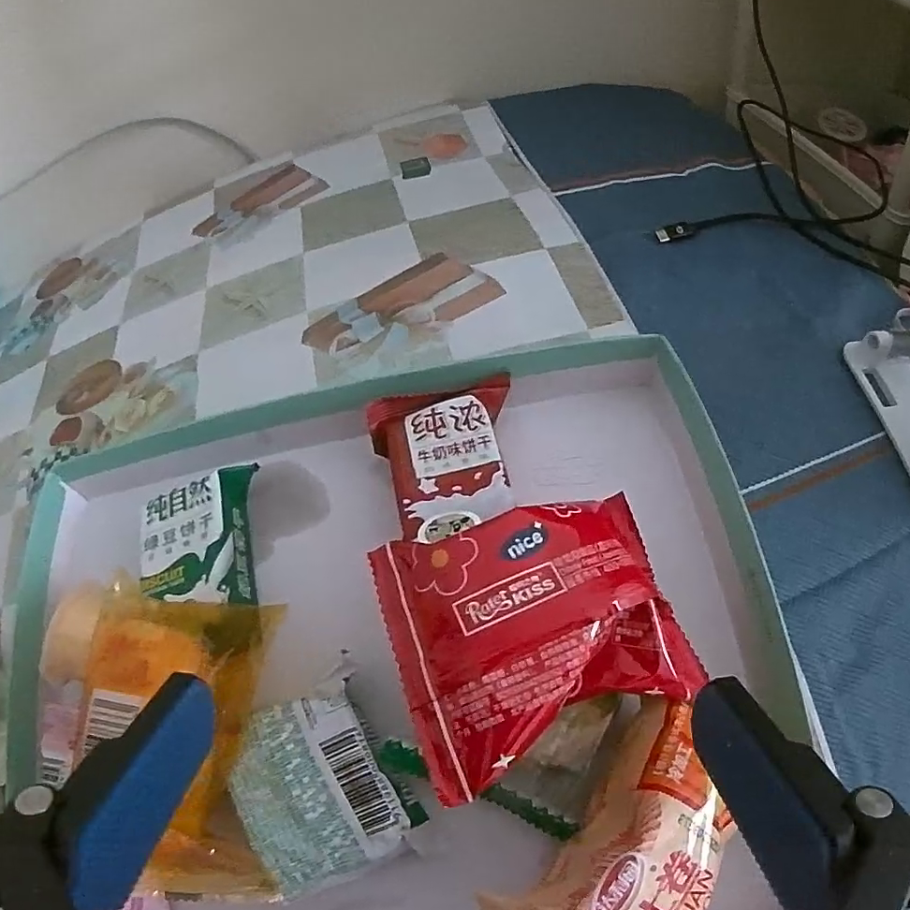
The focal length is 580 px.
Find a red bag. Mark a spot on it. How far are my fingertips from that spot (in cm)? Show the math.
Where the fingertips would meet: pixel (453, 668), depth ≈ 12.9 cm
Red bag: pixel (503, 620), depth ≈ 14.0 cm
Forward = object depth - fingertip depth = 14.0 - 12.9 = 1.1 cm
Right of the fingertips ≈ 1.2 cm
Down from the fingertips ≈ -0.9 cm
Distance = sqrt(forward^2 + right^2 + down^2) = sqrt(1.1^2 + 1.2^2 + (-0.9)^2) = 1.9 cm
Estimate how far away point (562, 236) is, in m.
0.291
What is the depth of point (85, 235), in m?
0.390
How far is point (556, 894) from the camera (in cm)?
12.3
